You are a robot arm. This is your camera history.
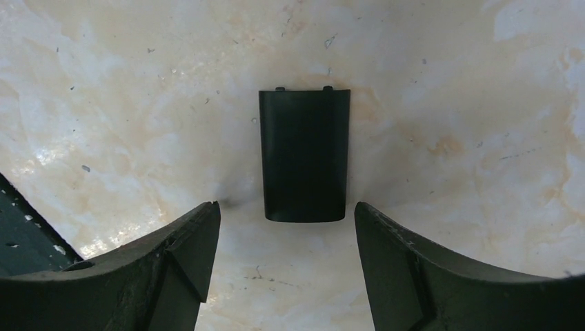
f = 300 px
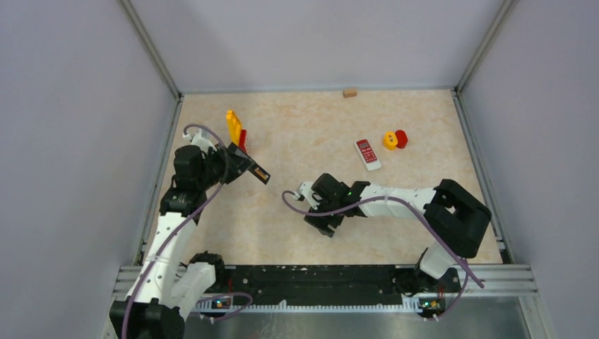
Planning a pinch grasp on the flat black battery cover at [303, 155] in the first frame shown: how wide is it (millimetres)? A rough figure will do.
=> 40 mm
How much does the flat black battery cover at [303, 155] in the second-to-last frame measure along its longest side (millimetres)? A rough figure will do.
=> 63 mm
